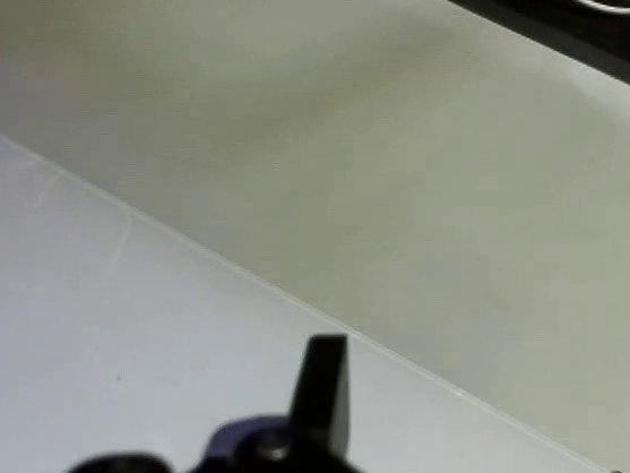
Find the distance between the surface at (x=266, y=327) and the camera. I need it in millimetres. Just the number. 512
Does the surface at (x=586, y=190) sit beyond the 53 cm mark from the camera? Yes
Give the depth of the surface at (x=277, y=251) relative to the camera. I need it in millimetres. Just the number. 577
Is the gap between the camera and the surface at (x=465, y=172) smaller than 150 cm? Yes
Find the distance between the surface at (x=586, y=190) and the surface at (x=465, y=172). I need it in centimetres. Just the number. 12.7
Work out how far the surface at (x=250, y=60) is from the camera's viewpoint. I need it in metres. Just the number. 0.797
